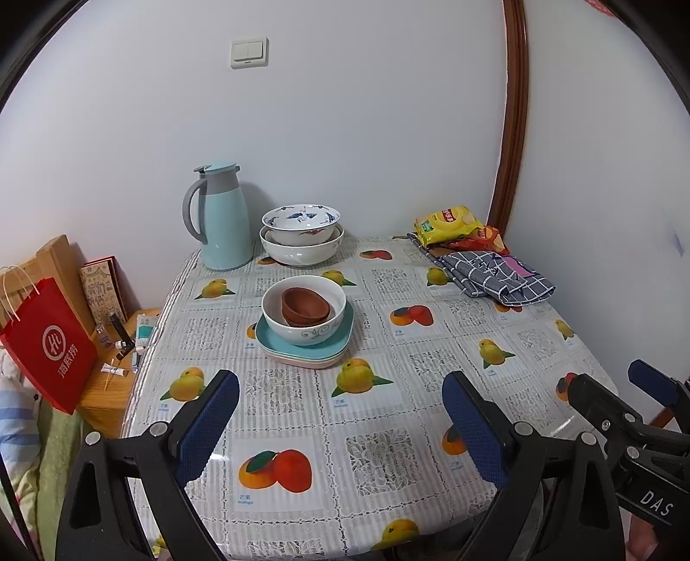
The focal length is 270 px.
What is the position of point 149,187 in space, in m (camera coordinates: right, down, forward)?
(-0.509, -0.300, 0.524)

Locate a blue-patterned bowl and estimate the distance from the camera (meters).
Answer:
(301,218), 0.660 meters

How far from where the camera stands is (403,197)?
2.366 feet

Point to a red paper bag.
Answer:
[47, 345]

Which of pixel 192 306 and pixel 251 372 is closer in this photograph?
pixel 251 372

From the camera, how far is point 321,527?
19.8cm

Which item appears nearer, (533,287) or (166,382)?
(166,382)

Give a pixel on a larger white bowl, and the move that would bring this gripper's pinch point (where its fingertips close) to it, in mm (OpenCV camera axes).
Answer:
[301,253], offset (-79, -132, 403)

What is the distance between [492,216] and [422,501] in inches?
35.43

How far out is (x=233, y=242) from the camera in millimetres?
551

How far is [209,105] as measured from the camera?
452mm

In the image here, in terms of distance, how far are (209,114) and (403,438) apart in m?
0.755

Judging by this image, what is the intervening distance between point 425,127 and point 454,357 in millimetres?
615

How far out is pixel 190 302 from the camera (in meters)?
0.470

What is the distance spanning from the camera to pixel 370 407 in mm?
323

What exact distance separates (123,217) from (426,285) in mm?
829

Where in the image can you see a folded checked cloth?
[495, 276]

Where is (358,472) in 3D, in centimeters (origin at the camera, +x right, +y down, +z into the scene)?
(2.0, 19.3, 25.2)

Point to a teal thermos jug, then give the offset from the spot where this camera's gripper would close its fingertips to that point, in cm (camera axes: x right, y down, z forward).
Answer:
(222, 215), offset (-25.1, -21.5, 37.4)

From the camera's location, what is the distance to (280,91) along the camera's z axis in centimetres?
47.8

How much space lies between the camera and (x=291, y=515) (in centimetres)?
20.7

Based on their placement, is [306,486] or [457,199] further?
[457,199]
